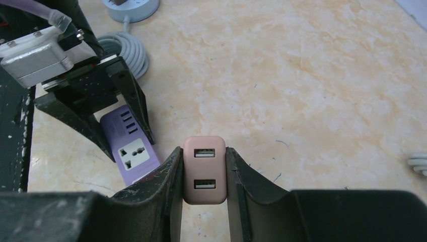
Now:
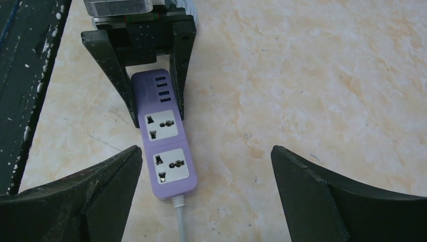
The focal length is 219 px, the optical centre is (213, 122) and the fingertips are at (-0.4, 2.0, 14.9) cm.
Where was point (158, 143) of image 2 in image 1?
[134, 171]
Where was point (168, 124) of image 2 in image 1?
[140, 151]
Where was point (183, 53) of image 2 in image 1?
[127, 88]
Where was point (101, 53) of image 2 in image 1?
[57, 111]
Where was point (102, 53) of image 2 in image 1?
[58, 110]
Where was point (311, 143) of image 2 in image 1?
[275, 130]
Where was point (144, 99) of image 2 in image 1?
[114, 136]
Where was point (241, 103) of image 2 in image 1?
[201, 112]
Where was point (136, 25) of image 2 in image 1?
[75, 80]
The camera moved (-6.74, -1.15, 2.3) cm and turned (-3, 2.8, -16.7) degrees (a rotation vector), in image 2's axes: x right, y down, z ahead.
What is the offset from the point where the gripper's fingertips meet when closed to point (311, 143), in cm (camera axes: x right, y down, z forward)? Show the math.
Same point in image 1: (275, 130)
Lens distortion: small
Without the rotation = (275, 130) rotated by (3, -2.8, 16.7) degrees = (260, 134)
Parallax in x = 260 - 311 = -51 px
Pixels from centre = 260 - 213 = 47 px
Depth = (focal length × move right - pixels from centre × move ahead) / parallax = (219 × (-6.74) - 47 × 2.3) / (-51) = (-1476.06 - 108.1) / (-51) = -1584.16 / (-51) = 31.1 cm
Right of the camera ≈ 14.1 cm
Down from the camera ≈ 3.1 cm
From the fingertips = (right, down, depth) - fingertips = (14.1, 3.1, 31.1) - (-0.4, 2.0, 14.9) = (14.5, 1.1, 16.2) cm
Between the fingers? no
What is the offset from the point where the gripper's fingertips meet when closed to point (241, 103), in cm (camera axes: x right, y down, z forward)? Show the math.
Same point in image 1: (201, 112)
Lens distortion: small
Without the rotation = (201, 112) rotated by (3, -2.8, 16.7) degrees = (195, 96)
Parallax in x = 195 - 241 = -46 px
Pixels from centre = 195 - 213 = -18 px
Depth = (focal length × move right - pixels from centre × move ahead) / parallax = (219 × (-6.74) - (-18) × 2.3) / (-46) = (-1476.06 - (-41.4)) / (-46) = -1434.66 / (-46) = 31.2 cm
Right of the camera = (x - centre x) × depth / focal length = (241 - 213) × 31.2 / 219 = 4.0 cm
Down from the camera = (y - centre y) × depth / focal length = (103 - 122) × 31.2 / 219 = -2.7 cm
From the fingertips = (right, down, depth) - fingertips = (4.0, -2.7, 31.2) - (-0.4, 2.0, 14.9) = (4.4, -4.7, 16.3) cm
Between the fingers? no
